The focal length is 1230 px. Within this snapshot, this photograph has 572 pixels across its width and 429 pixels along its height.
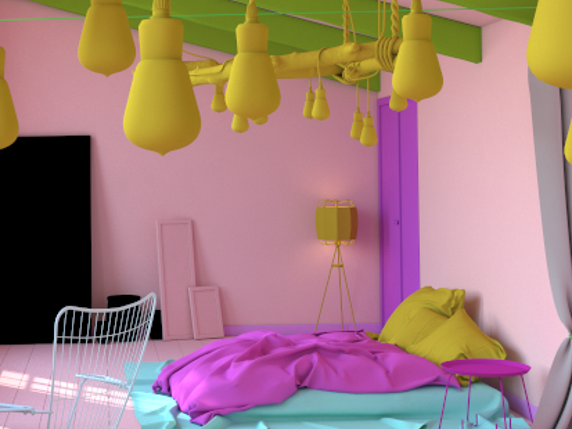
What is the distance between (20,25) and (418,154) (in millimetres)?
4522

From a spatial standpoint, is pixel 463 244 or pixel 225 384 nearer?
pixel 225 384

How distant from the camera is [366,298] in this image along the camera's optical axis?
1374 cm

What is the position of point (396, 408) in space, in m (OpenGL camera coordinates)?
(0.78, -1.39, -9.06)

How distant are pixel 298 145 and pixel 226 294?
1804 millimetres

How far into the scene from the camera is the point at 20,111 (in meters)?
13.1

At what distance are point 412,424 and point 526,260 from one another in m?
1.48

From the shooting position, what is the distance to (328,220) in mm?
13148

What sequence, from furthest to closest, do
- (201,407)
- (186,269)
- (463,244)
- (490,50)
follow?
1. (186,269)
2. (463,244)
3. (490,50)
4. (201,407)

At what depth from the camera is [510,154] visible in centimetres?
942

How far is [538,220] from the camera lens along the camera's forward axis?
29.2ft

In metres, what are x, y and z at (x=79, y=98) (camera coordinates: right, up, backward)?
(-2.24, 1.26, -13.19)

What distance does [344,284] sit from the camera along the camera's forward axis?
1369 cm

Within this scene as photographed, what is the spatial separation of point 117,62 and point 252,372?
705 centimetres

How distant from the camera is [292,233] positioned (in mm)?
13592

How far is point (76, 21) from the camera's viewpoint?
43.1 feet

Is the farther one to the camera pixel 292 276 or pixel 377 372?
pixel 292 276

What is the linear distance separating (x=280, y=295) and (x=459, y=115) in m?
3.71

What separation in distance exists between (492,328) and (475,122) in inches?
65.7

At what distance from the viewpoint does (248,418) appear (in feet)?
29.3

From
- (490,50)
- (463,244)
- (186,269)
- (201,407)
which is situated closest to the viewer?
(201,407)

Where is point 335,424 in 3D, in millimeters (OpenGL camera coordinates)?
(340, -1477, -8888)

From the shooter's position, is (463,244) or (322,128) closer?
(463,244)
